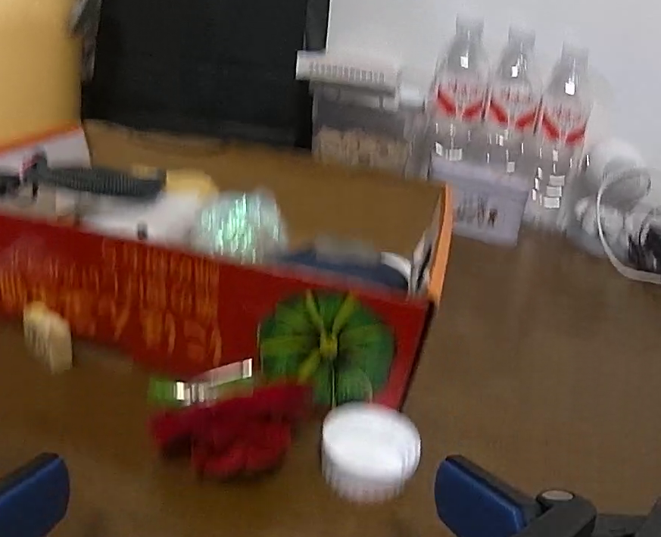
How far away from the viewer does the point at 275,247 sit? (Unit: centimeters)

Depth: 32.2cm.

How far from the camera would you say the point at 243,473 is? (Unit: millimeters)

It's about 211mm away.

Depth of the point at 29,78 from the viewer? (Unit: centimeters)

The depth is 47.5cm.

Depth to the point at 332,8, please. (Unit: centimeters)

I'd say 64.2cm.

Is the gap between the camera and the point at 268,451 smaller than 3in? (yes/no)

no

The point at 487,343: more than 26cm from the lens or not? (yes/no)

yes

